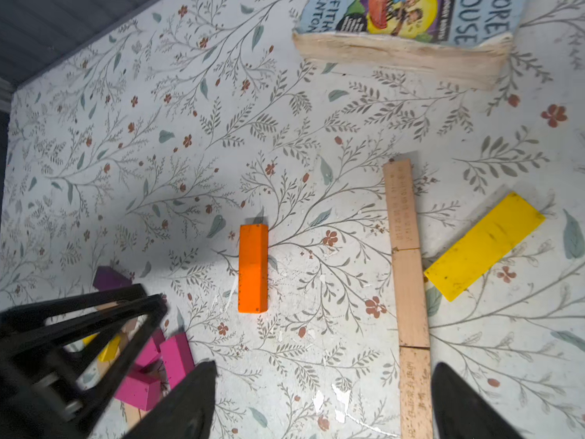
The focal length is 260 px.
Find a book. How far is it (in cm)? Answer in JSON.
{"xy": [399, 57], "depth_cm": 23.3}
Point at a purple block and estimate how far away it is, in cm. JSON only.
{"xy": [108, 278], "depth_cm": 36.9}
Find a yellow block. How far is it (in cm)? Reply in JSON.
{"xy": [485, 243], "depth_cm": 20.5}
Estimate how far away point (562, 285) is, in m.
0.197
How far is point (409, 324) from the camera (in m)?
0.220
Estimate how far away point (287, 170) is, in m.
0.296
